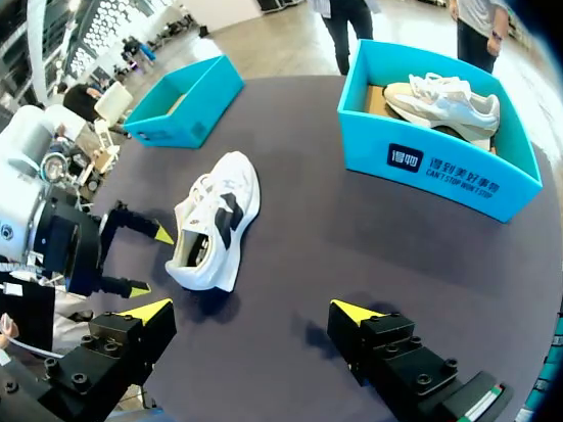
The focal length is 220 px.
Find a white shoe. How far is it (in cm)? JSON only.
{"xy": [213, 220], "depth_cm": 34.1}
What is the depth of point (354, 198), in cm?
34.6
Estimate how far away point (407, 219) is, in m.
0.291
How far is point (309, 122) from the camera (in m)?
0.451
